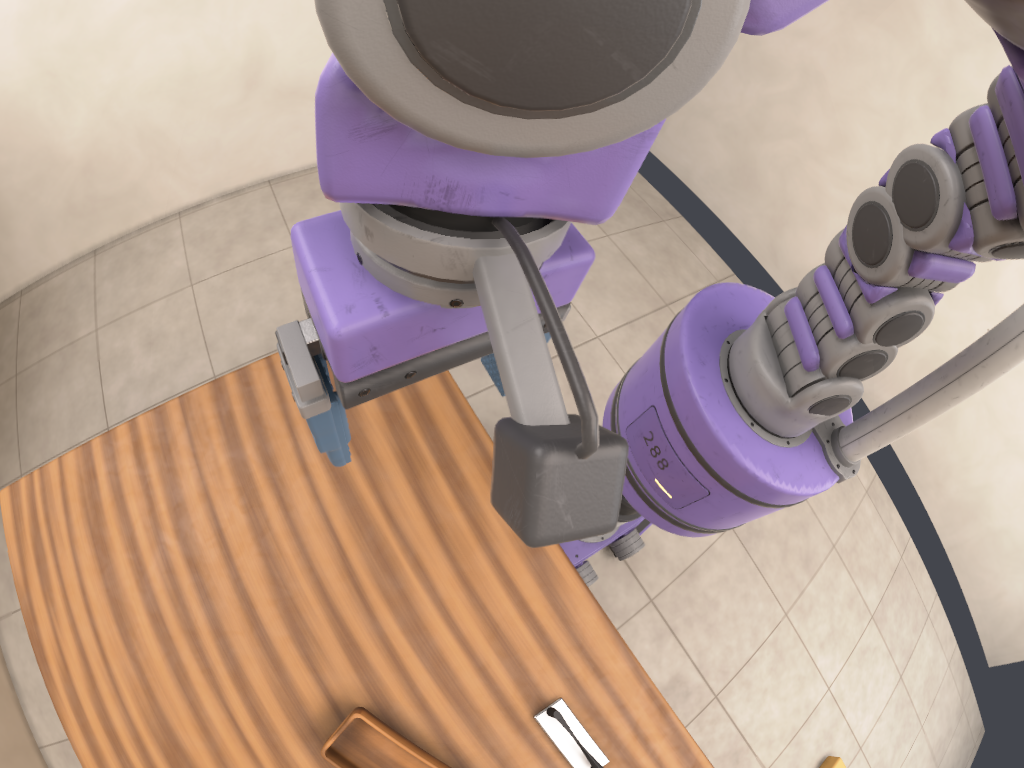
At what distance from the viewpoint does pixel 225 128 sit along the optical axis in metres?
1.594

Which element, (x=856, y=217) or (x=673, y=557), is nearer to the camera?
(x=856, y=217)

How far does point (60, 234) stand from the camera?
4.402 feet

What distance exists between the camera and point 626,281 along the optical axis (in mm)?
2212

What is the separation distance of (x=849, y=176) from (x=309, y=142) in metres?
2.911

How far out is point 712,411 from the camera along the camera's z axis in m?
0.510

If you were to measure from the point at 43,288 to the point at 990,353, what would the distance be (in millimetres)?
3042

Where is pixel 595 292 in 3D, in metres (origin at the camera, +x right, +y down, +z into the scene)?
(0.394, -0.431, 2.118)

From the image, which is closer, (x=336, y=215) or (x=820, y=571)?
(x=336, y=215)

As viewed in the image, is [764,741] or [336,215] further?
[764,741]

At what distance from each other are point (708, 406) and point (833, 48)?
2.612m

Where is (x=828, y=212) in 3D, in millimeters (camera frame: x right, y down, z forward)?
(1843, -999, 2112)

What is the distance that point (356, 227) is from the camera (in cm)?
10.9

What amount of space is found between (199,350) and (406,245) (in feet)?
6.025

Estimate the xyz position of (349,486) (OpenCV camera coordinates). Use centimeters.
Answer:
(-25.2, 15.9, 67.3)

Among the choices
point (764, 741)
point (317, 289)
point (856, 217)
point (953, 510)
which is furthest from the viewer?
point (953, 510)

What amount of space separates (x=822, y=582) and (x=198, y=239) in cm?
332.3

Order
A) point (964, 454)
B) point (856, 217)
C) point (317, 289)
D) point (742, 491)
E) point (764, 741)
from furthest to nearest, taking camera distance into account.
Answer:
point (964, 454), point (764, 741), point (742, 491), point (856, 217), point (317, 289)

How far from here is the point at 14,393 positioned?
1.145 m

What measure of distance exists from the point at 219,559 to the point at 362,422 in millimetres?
325

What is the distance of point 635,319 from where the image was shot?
210.0cm

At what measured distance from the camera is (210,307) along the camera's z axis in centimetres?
159.5

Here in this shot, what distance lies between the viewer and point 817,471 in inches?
20.11
